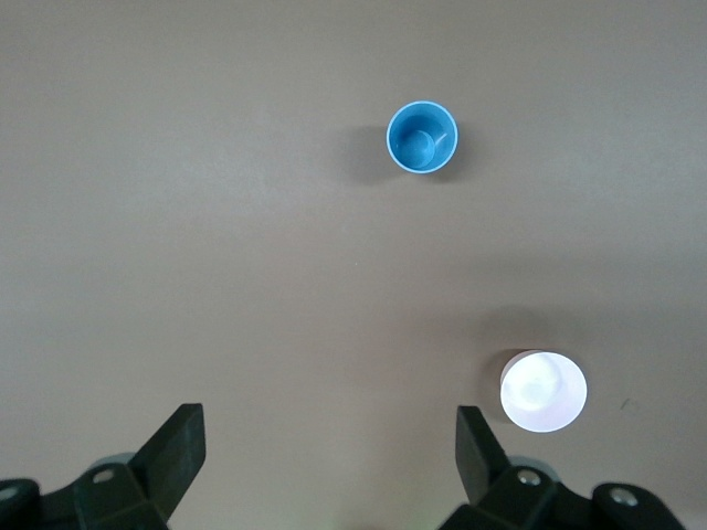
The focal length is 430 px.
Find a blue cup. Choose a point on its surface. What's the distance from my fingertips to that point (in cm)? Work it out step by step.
Where the fingertips would meet: at (330, 431), depth ≈ 16.4 cm
Blue cup: at (423, 135), depth ≈ 57.6 cm
Ahead = object depth - fingertip depth = 57.6 - 16.4 = 41.2 cm
Right of the fingertips ≈ 10.0 cm
Down from the fingertips ≈ -24.4 cm
Straight-line distance = √(ahead² + right² + down²) = √(41.2² + 10.0² + (-24.4)²) = 48.9 cm
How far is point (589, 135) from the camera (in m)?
0.582
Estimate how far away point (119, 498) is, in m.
0.096
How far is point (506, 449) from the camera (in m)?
0.658
